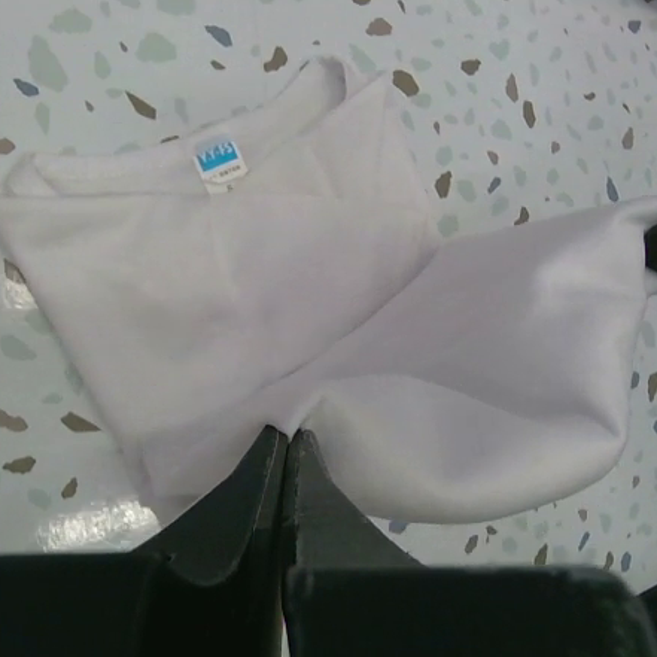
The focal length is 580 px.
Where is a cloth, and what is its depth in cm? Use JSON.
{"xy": [455, 371], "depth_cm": 19.8}
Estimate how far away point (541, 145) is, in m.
0.437
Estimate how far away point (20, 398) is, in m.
0.269
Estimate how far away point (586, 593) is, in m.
0.032
